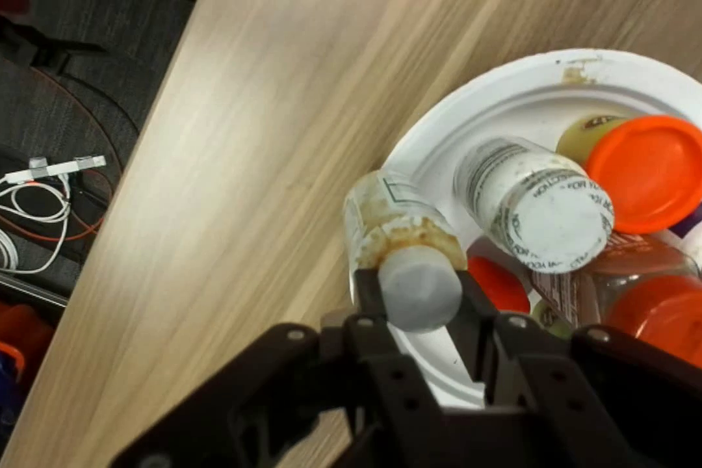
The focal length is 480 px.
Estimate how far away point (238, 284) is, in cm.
28.6
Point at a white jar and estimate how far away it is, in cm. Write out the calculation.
Position in the image: (550, 214)
Edge pixels: (494, 242), (572, 162)
Span in the image = sqrt((572 - 494)^2 + (242 - 162)^2) = 112 px
Actual span ≈ 4.4 cm
Distance from the camera = focal length * actual span / span in the image = 480 * 4.4 / 112 = 18.9 cm
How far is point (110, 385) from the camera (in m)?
0.31
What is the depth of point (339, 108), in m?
0.25
